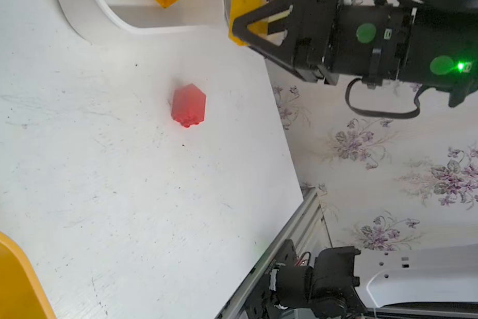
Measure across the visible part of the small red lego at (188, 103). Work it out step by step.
Physical span ≈ 5.9 cm
Endpoints: (186, 127), (190, 84)
Span in the image = √((190 − 186)² + (127 − 84)²) = 43 px
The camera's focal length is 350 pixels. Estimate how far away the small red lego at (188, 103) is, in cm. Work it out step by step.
Depth = focal length × physical span / span in the image = 350 × 5.9 / 43 = 48.0 cm
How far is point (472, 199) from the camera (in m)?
0.699
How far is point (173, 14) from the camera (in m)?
0.500
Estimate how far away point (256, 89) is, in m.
0.680
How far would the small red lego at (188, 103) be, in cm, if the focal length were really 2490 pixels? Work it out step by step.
Depth = focal length × physical span / span in the image = 2490 × 5.9 / 43 = 341.7 cm
